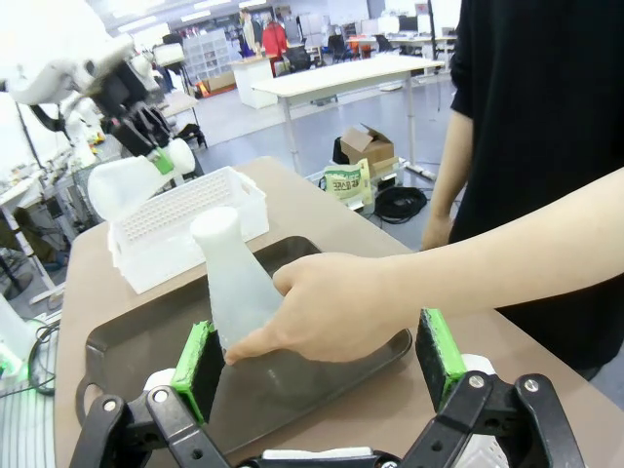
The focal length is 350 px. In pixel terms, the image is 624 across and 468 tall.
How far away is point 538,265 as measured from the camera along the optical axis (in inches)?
8.65

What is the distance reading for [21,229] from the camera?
74.32 inches

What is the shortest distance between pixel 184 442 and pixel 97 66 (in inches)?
18.35

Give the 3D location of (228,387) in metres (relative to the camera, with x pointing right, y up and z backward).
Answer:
(-0.099, -0.169, -0.385)

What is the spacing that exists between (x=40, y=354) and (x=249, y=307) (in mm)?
665

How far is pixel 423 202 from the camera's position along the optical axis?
2.216 metres

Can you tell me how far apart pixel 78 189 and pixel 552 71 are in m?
2.737

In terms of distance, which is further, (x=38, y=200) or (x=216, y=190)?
(x=38, y=200)

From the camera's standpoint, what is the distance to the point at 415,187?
228.2 centimetres

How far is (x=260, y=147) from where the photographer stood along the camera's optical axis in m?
3.656

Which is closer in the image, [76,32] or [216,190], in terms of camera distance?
[76,32]

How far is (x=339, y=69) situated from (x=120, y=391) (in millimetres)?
2264

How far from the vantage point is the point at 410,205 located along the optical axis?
2.195m

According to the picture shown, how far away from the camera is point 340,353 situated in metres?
0.263

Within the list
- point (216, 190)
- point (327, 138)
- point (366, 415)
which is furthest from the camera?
point (327, 138)

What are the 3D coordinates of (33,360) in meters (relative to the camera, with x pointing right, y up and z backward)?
(-0.661, -0.276, -0.617)

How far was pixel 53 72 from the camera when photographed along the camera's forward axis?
0.372 meters

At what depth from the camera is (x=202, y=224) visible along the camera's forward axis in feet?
1.105

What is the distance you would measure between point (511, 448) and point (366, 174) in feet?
6.742

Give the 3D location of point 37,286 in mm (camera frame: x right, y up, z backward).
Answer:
(-2214, -343, -2220)

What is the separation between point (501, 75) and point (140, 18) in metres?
6.759

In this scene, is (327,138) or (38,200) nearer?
(38,200)

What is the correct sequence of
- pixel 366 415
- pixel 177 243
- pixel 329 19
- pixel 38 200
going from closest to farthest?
1. pixel 366 415
2. pixel 177 243
3. pixel 38 200
4. pixel 329 19
